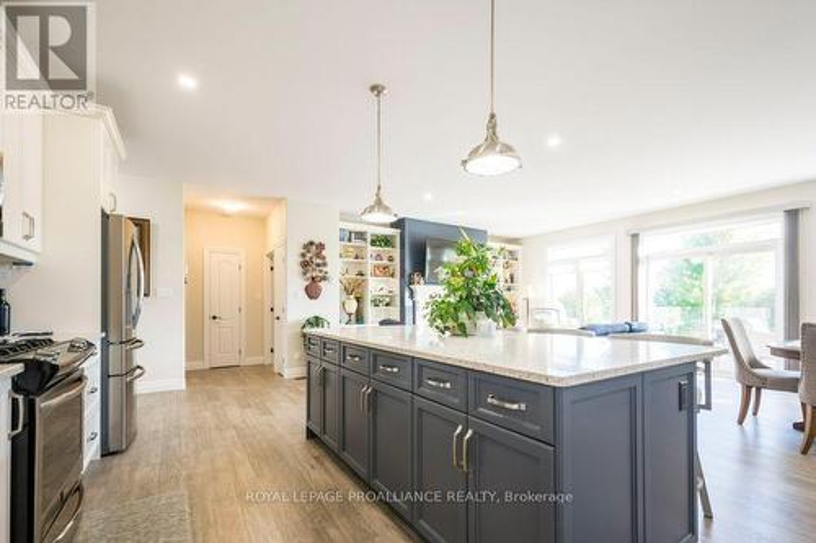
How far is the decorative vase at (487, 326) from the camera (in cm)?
247.3
